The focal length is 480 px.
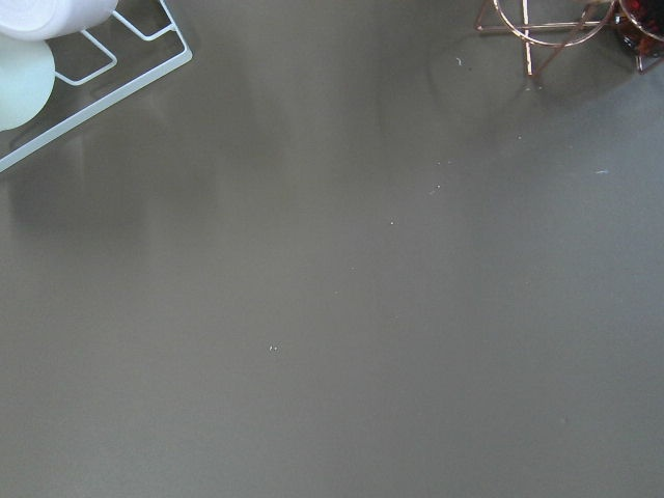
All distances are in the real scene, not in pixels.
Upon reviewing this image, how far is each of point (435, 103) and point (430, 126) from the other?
20 millimetres

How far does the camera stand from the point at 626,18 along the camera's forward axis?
0.371 m

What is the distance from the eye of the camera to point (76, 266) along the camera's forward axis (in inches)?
16.31

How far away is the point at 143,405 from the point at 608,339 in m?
0.383

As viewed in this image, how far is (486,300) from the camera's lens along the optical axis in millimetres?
389

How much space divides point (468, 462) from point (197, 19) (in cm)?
43.4

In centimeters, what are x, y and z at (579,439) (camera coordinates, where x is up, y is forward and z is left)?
(-14.8, 38.0, -19.5)

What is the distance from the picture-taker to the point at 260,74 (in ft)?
1.351

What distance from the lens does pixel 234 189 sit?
40.8cm

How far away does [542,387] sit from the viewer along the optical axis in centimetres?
38.4

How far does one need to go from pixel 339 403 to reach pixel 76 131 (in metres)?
0.325

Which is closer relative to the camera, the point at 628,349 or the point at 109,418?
the point at 628,349

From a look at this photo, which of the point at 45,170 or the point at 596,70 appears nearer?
the point at 596,70

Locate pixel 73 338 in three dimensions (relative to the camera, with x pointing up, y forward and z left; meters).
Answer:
(-0.074, 0.411, 0.221)

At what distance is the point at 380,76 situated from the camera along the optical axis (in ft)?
1.329

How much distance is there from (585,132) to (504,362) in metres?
0.198

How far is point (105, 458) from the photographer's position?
1.327 ft

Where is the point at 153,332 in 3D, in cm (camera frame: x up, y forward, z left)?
(-6.8, 40.7, 15.1)

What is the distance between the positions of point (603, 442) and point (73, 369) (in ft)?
1.438

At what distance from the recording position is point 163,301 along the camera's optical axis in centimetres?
40.8
